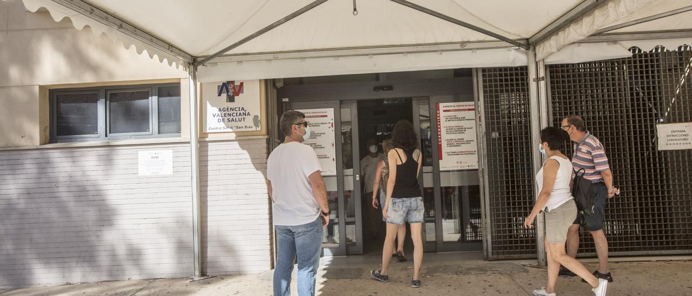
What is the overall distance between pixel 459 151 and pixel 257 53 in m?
2.78

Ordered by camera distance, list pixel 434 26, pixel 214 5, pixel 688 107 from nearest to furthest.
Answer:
pixel 214 5 < pixel 434 26 < pixel 688 107

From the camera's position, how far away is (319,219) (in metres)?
3.45

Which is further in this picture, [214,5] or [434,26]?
[434,26]

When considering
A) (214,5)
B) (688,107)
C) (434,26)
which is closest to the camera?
(214,5)

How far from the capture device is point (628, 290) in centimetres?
417

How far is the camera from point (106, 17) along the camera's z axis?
11.8 feet

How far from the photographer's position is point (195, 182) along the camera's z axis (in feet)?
16.6

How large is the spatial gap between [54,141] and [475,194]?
17.5 feet

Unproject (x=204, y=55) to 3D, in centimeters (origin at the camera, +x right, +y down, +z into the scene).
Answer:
(-155, -101, 487)

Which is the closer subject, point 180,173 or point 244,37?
point 244,37

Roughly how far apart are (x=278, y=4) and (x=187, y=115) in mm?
2173

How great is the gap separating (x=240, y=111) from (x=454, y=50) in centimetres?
257

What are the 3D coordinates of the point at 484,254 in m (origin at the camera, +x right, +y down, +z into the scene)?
(1.68, 1.29, 5.39)

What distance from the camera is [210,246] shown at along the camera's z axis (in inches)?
209

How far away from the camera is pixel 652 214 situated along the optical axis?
17.4 ft

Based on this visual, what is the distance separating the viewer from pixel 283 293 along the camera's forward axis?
3.40 m

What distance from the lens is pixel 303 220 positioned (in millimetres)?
3322

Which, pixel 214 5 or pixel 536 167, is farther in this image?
pixel 536 167

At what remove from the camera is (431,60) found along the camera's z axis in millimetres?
4828

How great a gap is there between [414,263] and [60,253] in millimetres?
4214

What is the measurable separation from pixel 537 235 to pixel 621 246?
1212 mm

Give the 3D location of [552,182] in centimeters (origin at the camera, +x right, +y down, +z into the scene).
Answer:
(167, 28, 361)
